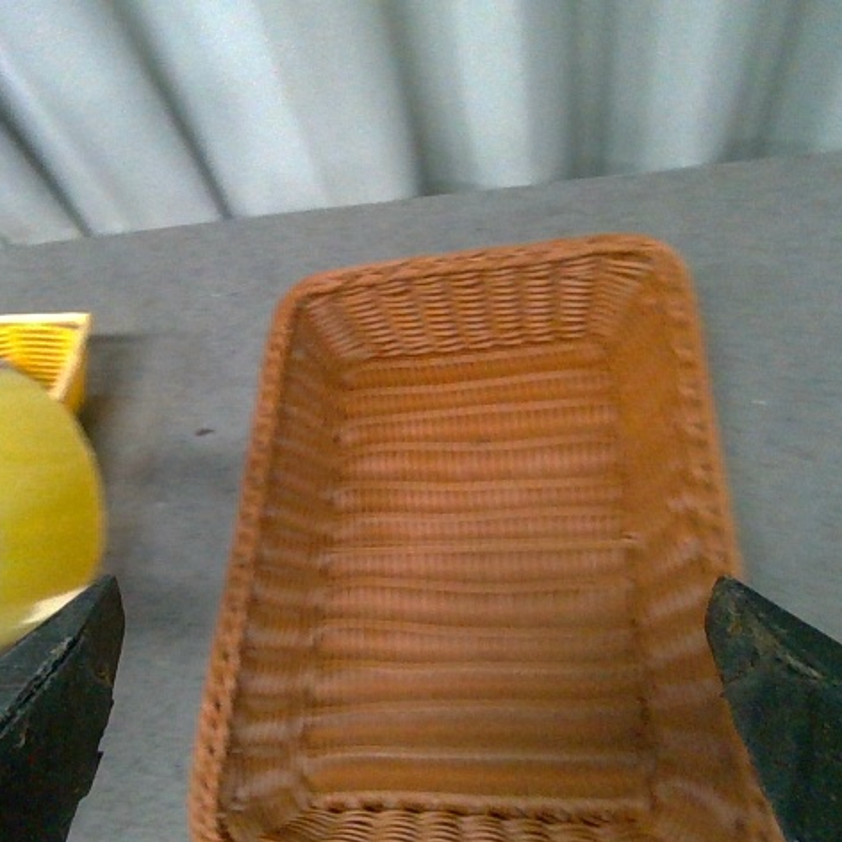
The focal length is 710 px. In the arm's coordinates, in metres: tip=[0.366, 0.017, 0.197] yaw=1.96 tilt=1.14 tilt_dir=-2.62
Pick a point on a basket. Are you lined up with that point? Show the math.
Basket: at (462, 664)
Where the gripper would land if lowered straight down: (521, 820)
Error right in the picture ≈ -0.021 m
Error up in the picture ≈ 0.072 m
Picture right, in the arm's axes = (cos(yaw), sin(yaw)) = (cos(1.96), sin(1.96)) = (-0.379, 0.925)
Picture up, in the arm's axes = (-sin(yaw), cos(yaw)) = (-0.925, -0.379)
Move = error right × picture right + error up × picture up = -0.021 × (-0.379, 0.925) + 0.072 × (-0.925, -0.379) = (-0.059, -0.047) m
New position = tip + move = (0.366, 0.017) + (-0.059, -0.047) = (0.307, -0.030) m
Distance to move = √((-0.059)² + (-0.047)²) = 0.075 m
Lined up (within 0.02 m)? 0.075 ≥ 0.02, so no
